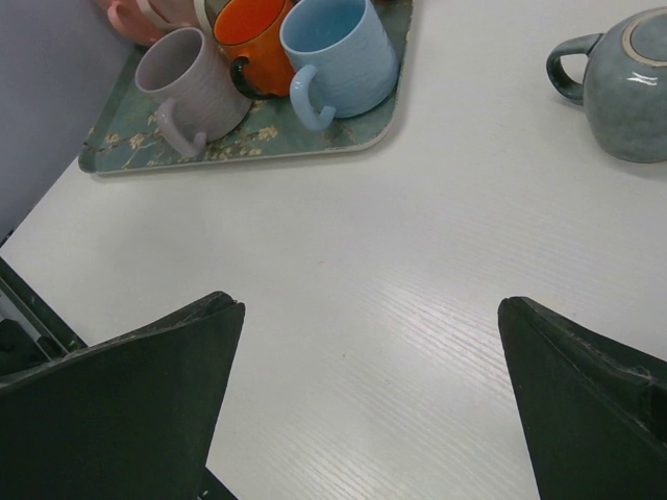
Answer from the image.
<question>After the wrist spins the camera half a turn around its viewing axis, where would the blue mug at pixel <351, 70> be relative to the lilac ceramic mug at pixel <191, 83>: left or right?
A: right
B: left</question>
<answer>B</answer>
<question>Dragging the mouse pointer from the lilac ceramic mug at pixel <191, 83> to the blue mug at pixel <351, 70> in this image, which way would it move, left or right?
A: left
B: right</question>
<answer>B</answer>
